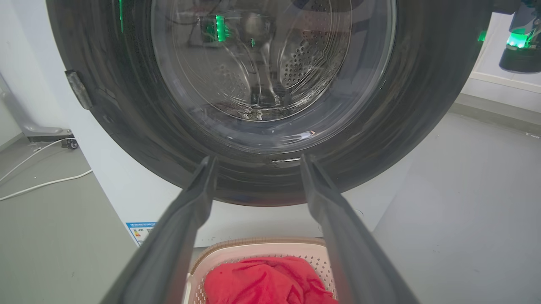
* **less depth (the surface at (420, 52) vs the surface at (320, 128)):** The surface at (420, 52)
* **foreground pick, the surface at (280, 209) vs the surface at (418, 258):** The surface at (280, 209)
* **the surface at (153, 109)/the surface at (51, 201) closer to camera:** The surface at (153, 109)
